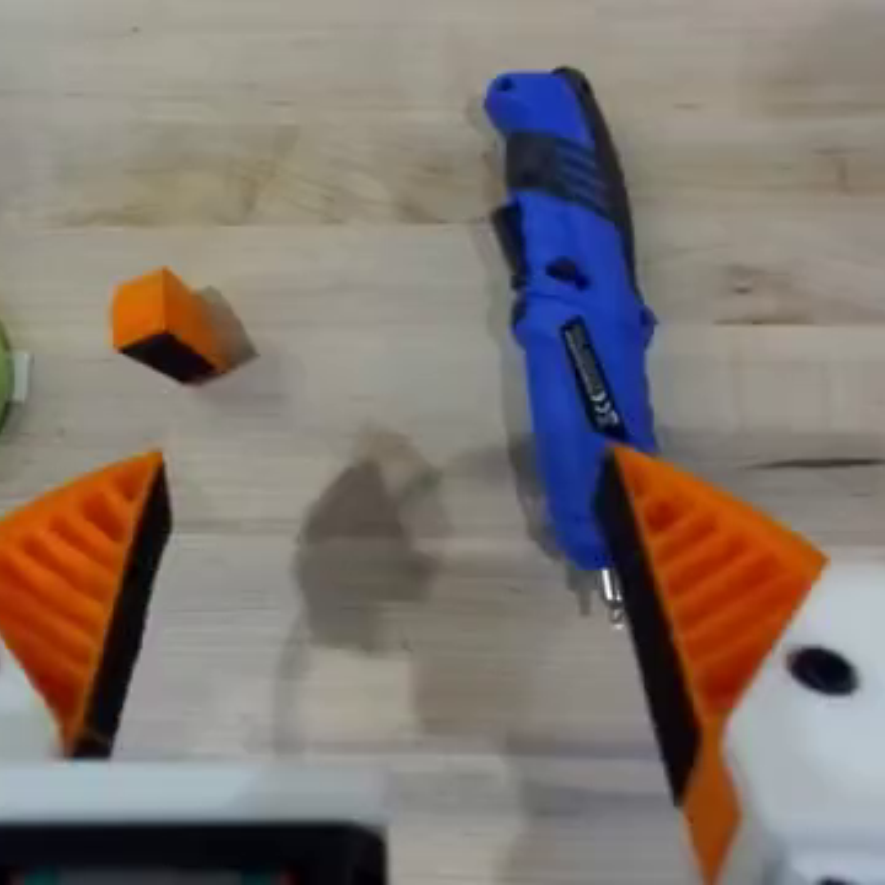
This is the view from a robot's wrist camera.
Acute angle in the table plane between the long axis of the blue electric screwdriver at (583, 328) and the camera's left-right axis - 80°
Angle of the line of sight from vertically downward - 5°
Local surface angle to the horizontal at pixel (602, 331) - 12°
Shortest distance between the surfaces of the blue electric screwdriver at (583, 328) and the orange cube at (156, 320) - 120 millimeters
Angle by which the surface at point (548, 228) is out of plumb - 72°
